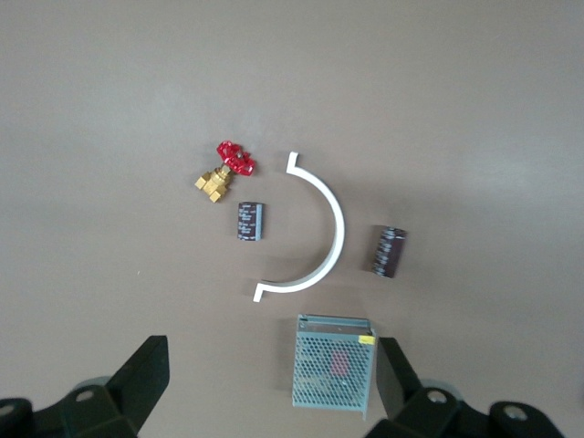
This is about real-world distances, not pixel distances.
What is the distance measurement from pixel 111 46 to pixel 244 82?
0.17 metres

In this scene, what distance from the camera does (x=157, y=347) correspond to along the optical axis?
5.48 inches

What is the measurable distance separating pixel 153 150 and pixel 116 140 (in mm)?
49

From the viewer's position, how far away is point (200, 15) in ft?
1.39

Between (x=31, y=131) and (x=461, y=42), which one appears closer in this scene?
(x=461, y=42)

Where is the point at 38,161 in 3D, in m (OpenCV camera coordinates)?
(-0.334, -0.081, 0.457)

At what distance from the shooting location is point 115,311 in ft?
1.61

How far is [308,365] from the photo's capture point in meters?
0.46

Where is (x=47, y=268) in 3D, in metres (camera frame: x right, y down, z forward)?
(-0.340, 0.063, 0.482)

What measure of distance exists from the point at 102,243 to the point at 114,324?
0.386 ft

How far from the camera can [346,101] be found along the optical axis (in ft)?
1.44

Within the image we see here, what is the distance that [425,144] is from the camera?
445 mm

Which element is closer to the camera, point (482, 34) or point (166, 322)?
point (482, 34)

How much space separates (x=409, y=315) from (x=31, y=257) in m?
0.52

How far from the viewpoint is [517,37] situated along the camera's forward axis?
0.42m

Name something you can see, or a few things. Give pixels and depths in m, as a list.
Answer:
- capacitor [388,251]: 0.441 m

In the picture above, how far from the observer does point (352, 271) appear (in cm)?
47.5

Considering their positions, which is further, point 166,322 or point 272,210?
point 166,322
